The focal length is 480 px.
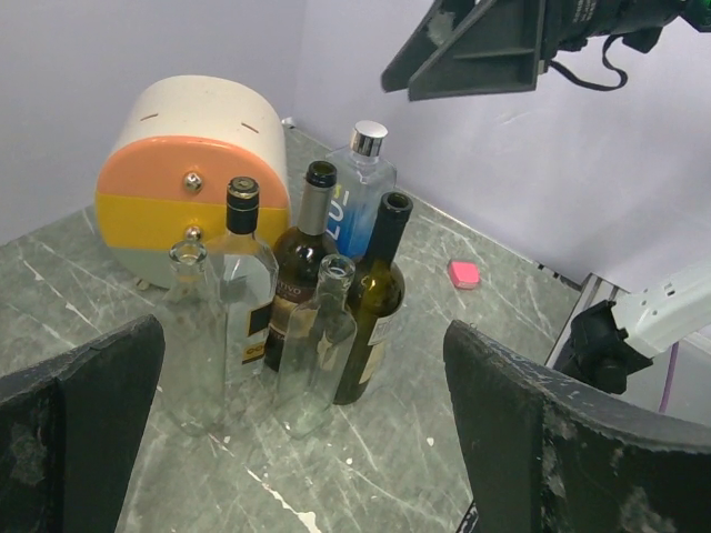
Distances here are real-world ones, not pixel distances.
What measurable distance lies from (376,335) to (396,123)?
1.913 feet

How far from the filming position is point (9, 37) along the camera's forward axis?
54.3 centimetres

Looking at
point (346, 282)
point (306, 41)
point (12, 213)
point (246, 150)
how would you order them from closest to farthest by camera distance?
point (346, 282) < point (246, 150) < point (12, 213) < point (306, 41)

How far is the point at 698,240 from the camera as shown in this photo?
0.77 m

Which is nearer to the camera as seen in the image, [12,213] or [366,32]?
[12,213]

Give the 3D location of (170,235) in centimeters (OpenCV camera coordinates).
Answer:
(-22.6, -3.7, 57.2)

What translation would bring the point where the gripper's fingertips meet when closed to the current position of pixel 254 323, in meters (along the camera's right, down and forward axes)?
(-0.093, 0.044, 0.367)

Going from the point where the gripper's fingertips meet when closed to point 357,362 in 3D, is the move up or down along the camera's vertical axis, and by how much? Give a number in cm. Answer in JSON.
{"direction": "down", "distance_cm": 8.7}

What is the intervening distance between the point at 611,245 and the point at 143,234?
2.448 feet

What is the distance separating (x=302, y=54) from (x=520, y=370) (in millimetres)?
1021

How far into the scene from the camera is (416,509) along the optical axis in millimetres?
528

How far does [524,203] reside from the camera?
0.89m

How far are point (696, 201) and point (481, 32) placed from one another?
0.61m

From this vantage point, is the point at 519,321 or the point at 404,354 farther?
the point at 519,321

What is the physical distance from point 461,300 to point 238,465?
0.43 meters

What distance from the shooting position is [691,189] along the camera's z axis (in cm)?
73.7

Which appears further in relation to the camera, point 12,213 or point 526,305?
point 526,305

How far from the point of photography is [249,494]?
1.635ft

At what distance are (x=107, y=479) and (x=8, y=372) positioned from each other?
55.2 centimetres

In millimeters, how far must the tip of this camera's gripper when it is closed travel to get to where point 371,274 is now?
323

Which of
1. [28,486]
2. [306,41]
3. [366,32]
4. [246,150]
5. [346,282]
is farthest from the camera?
[306,41]

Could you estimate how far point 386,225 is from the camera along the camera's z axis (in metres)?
0.43

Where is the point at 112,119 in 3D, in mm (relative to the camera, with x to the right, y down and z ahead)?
(-376, -228, 715)

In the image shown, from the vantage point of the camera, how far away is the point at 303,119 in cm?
108.5

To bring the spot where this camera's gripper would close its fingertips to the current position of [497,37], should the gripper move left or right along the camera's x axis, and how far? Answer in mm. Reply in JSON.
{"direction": "right", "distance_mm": 106}

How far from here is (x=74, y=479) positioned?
93 mm

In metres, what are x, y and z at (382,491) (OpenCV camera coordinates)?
(0.030, 0.251, 0.534)
